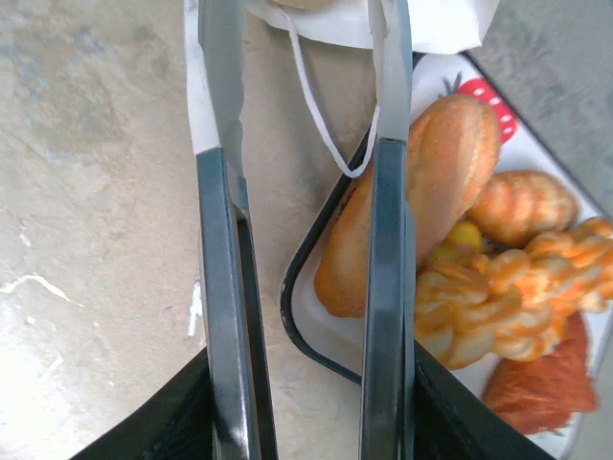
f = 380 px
When the orange croissant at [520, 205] is dragged toward the photo's centre, which side of it leads, right or left? left
A gripper heading camera-left to come level with the orange croissant halts here. Which error is this, overshot or stopped short? overshot
